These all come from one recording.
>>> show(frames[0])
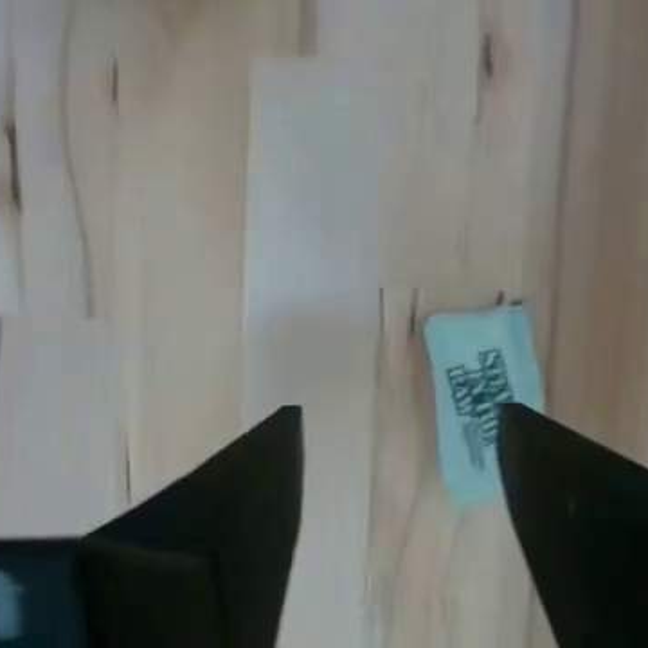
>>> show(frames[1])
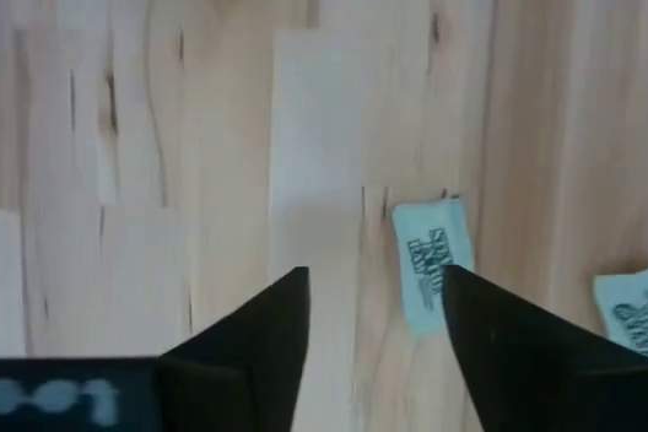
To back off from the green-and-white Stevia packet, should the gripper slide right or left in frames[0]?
Left
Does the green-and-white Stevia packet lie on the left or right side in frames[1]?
Right
